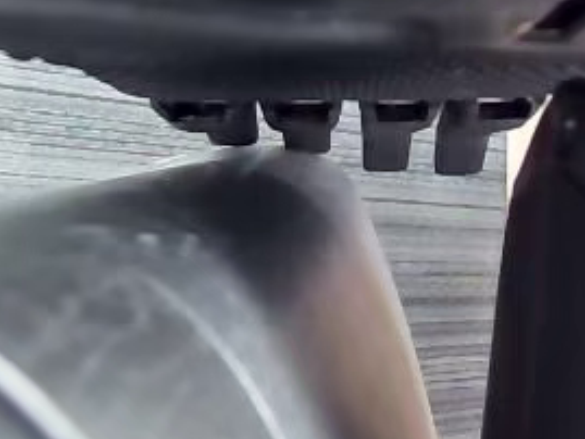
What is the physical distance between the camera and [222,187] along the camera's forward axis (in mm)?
103

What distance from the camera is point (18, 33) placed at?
67 mm

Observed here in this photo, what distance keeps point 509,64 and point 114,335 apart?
0.05m

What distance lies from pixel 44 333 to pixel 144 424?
1.3 cm

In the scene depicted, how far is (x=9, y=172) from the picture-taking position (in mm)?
483

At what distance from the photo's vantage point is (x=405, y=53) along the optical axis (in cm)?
7.1

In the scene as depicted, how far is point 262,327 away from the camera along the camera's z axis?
0.259 ft

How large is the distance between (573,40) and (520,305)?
1.12 inches

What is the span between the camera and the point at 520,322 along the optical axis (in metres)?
0.06

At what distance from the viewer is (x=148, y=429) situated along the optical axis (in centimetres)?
6.3

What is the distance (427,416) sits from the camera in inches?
4.04

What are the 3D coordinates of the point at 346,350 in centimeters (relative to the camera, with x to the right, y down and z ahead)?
(0.7, 1.7, 8.5)

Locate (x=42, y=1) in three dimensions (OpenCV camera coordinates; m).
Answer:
(-0.023, -0.020, 0.060)

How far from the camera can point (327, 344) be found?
0.271 ft

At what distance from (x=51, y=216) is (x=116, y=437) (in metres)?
0.03

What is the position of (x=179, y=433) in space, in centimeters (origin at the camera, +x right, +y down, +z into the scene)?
(-1.1, 2.0, 6.5)

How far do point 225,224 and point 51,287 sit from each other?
0.088 ft

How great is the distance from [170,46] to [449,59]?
0.03 m
